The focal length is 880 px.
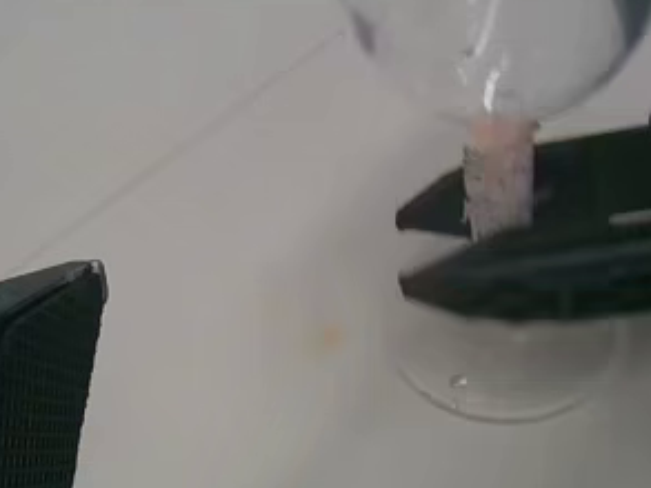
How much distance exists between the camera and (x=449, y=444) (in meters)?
0.23

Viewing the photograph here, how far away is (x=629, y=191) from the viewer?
0.21 m

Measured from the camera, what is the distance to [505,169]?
205mm

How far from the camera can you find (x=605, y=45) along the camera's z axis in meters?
0.16

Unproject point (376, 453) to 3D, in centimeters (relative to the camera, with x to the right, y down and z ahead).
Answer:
(1.3, 5.4, 23.0)

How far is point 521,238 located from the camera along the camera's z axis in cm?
21.0

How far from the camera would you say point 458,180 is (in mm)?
245

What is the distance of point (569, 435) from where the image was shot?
226 mm

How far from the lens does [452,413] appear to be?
23.5cm

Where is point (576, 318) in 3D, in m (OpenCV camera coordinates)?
(0.060, 0.018, 0.211)

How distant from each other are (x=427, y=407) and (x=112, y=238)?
0.13 metres

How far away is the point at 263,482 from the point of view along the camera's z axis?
0.23 meters

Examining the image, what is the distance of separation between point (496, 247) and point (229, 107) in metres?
0.17

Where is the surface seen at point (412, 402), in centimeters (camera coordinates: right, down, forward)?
(2.3, 4.3, 23.9)
